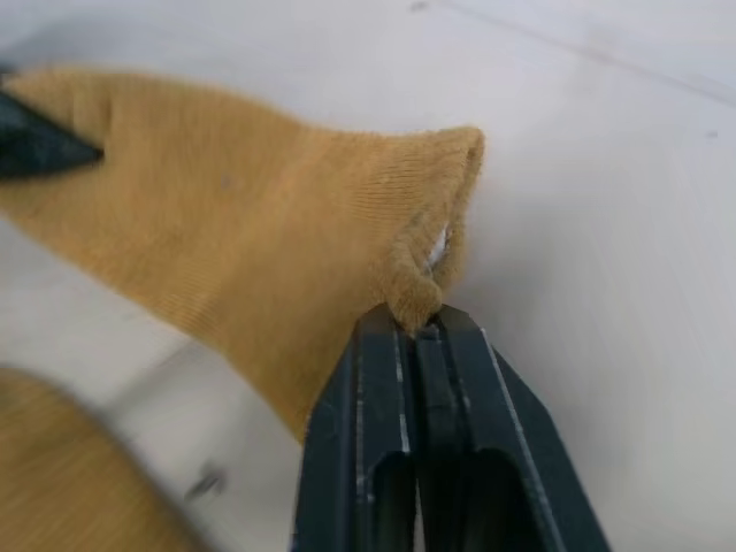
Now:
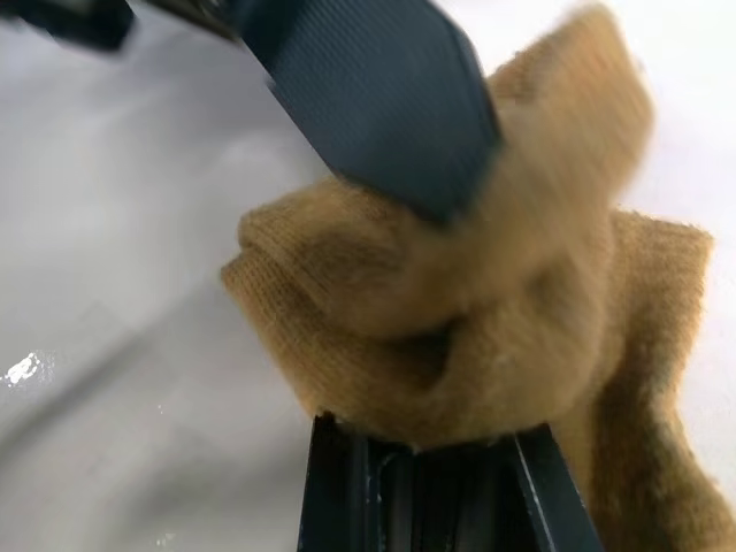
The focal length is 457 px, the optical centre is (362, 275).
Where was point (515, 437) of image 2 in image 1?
moved
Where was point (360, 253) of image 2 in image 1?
moved
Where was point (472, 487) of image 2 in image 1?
on the gripper
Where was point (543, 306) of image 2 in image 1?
moved
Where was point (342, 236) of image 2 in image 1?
moved
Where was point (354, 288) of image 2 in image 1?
moved
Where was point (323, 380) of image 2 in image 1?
moved
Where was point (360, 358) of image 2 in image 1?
moved
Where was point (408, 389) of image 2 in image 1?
moved
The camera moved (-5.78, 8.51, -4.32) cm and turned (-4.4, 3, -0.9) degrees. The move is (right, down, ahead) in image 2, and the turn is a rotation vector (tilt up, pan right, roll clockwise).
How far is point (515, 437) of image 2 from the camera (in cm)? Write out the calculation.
In image 1: it moved, so can't triangulate
Estimated depth ≈ 6.0 cm
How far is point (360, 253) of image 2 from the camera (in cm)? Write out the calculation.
In image 1: it moved, so can't triangulate
Estimated depth ≈ 7.0 cm
